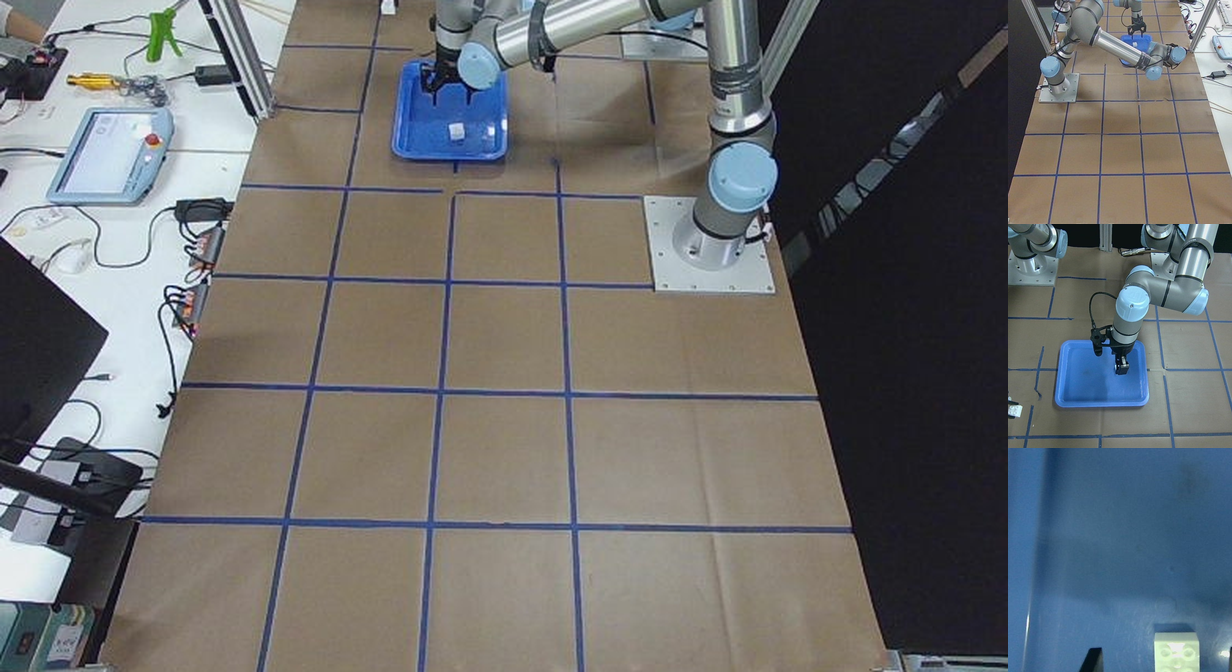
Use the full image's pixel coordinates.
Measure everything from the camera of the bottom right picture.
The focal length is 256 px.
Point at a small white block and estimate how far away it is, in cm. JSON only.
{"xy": [1176, 657], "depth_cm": 18.8}
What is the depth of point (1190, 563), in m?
0.201
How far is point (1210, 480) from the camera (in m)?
0.196
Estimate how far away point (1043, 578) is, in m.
0.210
